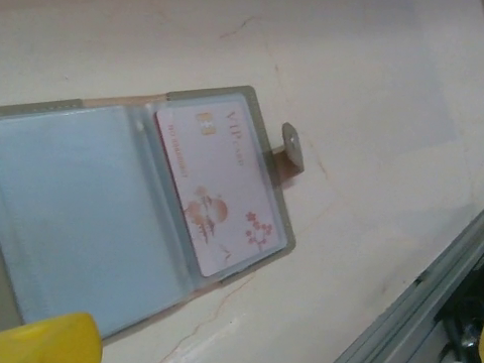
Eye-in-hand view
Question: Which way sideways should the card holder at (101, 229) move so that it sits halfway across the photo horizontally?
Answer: right

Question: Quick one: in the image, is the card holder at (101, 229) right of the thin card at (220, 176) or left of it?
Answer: left

